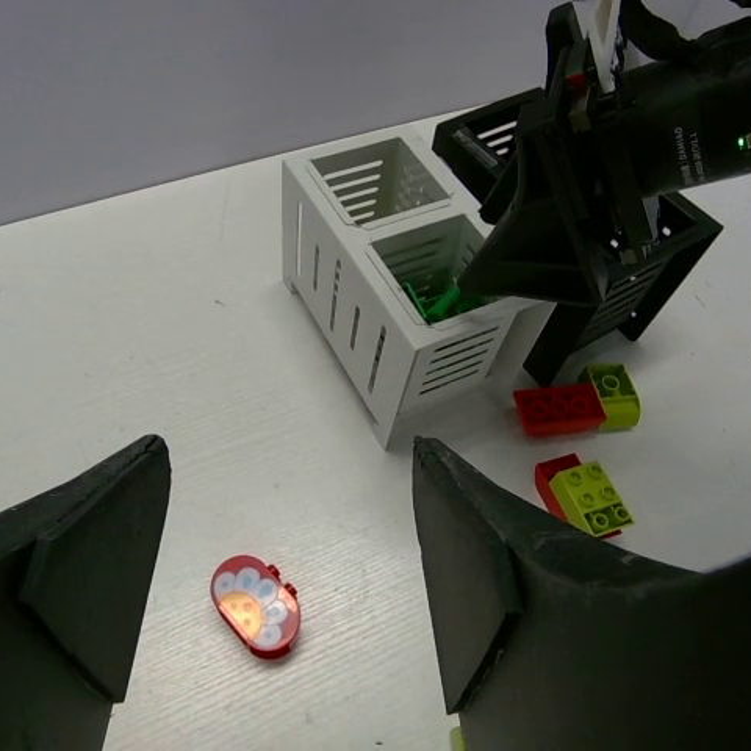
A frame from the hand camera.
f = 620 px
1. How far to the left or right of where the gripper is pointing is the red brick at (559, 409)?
Estimate: 0.193 meters to the right.
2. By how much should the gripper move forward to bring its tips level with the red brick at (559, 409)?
0.198 meters.
